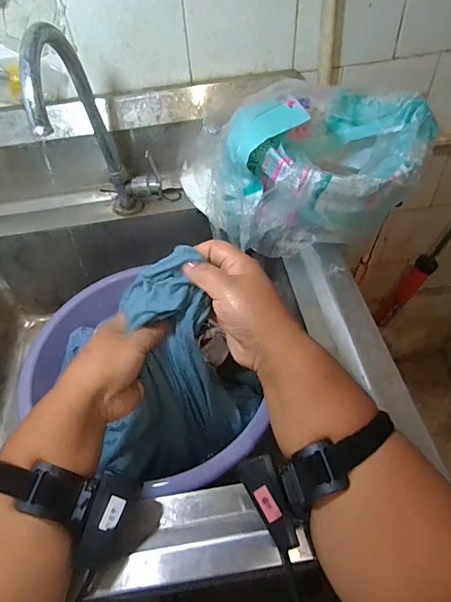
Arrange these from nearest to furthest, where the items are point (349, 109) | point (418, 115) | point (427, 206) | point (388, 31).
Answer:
point (418, 115) < point (349, 109) < point (388, 31) < point (427, 206)

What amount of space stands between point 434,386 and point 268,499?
1.110m

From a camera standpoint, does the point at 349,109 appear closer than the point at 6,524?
No

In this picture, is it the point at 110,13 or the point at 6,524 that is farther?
the point at 110,13

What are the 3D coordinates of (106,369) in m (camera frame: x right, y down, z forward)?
(-0.101, 0.058, 0.358)

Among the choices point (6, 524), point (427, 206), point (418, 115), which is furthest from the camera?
point (427, 206)

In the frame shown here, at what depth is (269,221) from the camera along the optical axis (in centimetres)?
53.5

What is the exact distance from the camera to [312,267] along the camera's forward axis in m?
0.540

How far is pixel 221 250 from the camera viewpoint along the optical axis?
38.8 centimetres

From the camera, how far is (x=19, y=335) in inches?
28.55

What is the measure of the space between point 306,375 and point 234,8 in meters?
0.507

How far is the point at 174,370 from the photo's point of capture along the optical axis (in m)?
0.433

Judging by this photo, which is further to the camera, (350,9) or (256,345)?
(350,9)

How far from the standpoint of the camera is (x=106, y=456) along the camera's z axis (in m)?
0.497

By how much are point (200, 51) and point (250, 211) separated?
0.255m

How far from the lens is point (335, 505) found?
0.996 ft

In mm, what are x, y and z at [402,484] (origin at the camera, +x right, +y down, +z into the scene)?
(122, 127, 298)

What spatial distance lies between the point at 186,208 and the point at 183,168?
61mm

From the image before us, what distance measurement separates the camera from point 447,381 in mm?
1274

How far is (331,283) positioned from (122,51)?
0.425m

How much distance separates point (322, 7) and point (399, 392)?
50.7 centimetres

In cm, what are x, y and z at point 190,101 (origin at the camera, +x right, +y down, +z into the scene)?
(-5.2, -29.0, 61.7)

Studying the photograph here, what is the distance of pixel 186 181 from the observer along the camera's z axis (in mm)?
651
